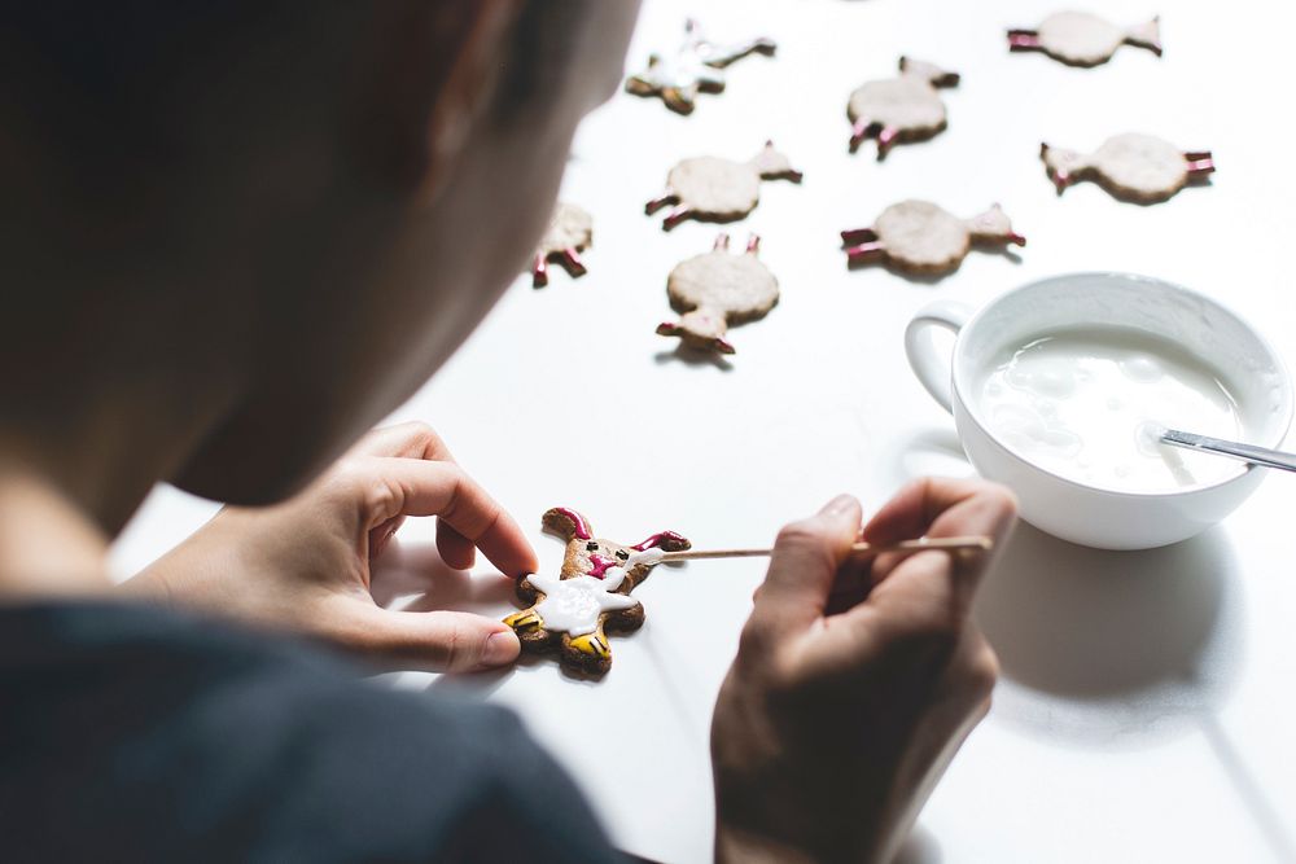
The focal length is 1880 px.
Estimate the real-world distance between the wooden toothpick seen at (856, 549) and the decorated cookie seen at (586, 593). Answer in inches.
4.4 inches.
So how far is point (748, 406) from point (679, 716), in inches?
6.0 inches.
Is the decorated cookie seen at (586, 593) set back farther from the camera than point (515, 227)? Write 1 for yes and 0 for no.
1
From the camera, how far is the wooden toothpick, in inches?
23.4 inches.
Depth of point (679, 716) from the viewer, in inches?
25.0 inches.
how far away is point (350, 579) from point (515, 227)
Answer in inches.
7.2 inches.
